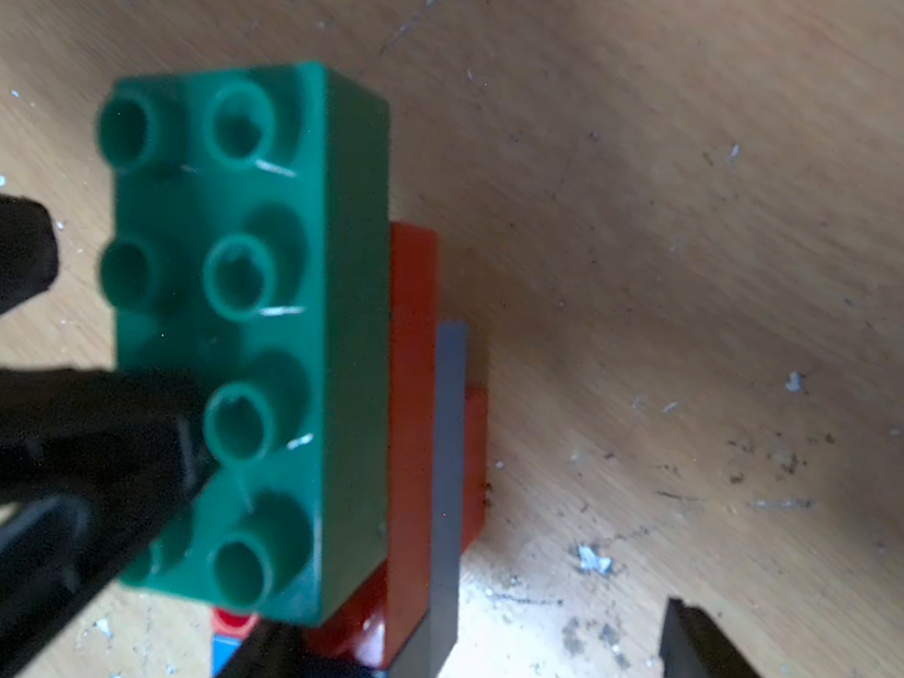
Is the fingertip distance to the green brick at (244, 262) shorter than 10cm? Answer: yes
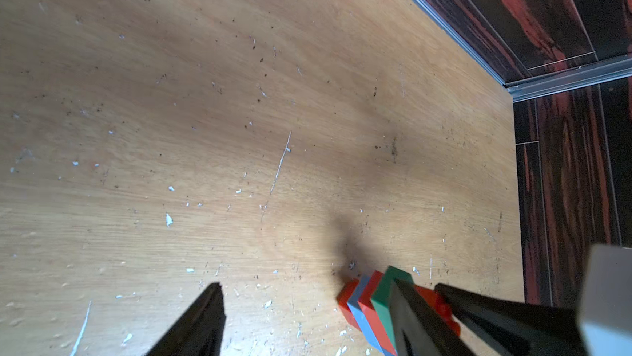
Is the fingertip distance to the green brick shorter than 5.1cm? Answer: no
